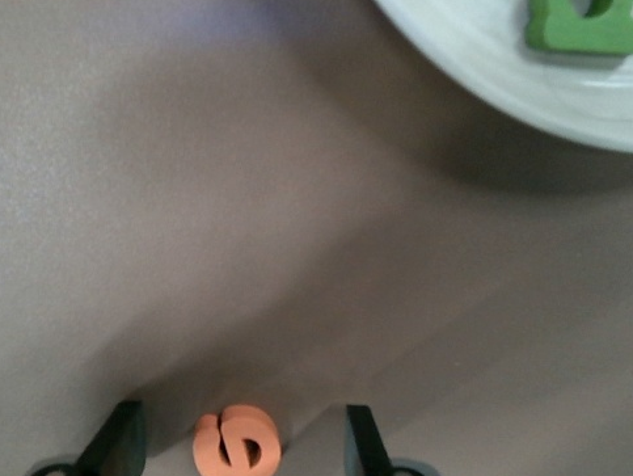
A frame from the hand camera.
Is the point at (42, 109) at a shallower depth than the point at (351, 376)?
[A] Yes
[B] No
A
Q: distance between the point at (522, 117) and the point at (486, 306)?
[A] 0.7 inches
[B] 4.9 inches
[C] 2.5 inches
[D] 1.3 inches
C
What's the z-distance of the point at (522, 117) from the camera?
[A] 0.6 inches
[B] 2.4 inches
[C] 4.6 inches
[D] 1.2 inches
C
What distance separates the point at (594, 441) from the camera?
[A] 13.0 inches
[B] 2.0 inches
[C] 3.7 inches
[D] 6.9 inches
D
